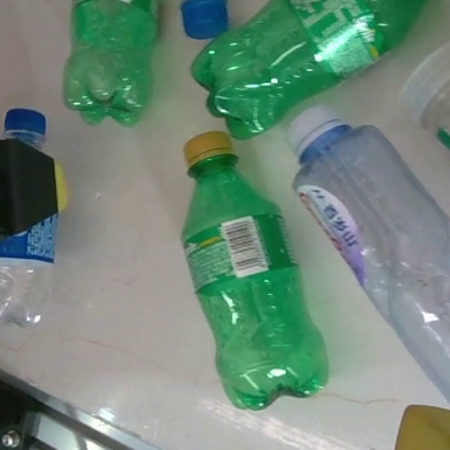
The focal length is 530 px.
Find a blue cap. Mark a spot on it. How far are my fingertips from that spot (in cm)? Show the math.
Where the fingertips would meet: at (182, 430), depth ≈ 9.4 cm
Blue cap: at (206, 10), depth ≈ 33.1 cm
Ahead = object depth − fingertip depth = 33.1 − 9.4 = 23.7 cm
Right of the fingertips ≈ 1.8 cm
Down from the fingertips ≈ -18.1 cm
Total distance = √(ahead² + right² + down²) = √(23.7² + 1.8² + (-18.1)²) = 29.9 cm
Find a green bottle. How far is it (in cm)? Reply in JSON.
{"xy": [271, 349], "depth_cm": 27.1}
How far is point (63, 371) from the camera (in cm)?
41.5
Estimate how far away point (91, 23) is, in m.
0.347
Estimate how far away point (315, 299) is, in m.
0.314
